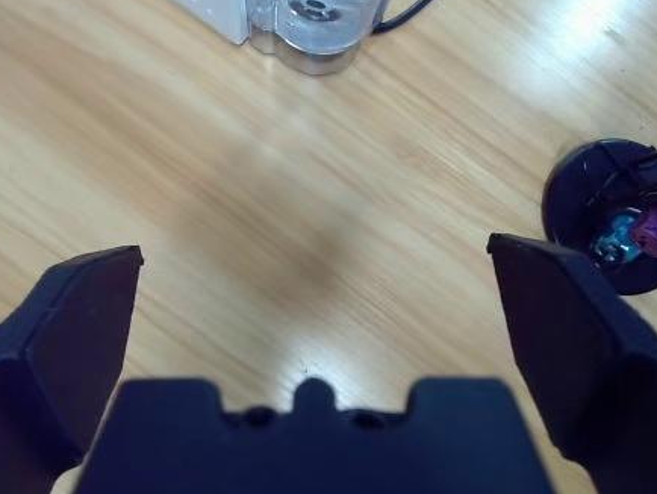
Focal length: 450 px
From the camera, how far is pixel (161, 212)? 288 mm
If you stretched a string from pixel (538, 32) straight to pixel (239, 6), how long would it be? 220 mm
For pixel (601, 467) and pixel (321, 347), which is farther from the camera? pixel (321, 347)
is pixel (538, 32) behind pixel (239, 6) depth-wise yes
From where this photo was taken, how far away is pixel (215, 91)? 306 mm
depth from camera for pixel (516, 37) 343 mm
Say how far pixel (516, 37) is from pixel (321, 347). 266 mm
